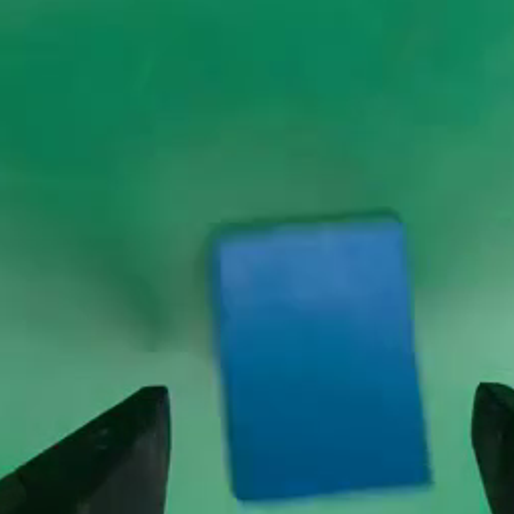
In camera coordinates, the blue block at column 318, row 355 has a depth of 0.09 m.
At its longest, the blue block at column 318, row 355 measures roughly 0.04 m.
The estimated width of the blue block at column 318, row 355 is 0.03 m.
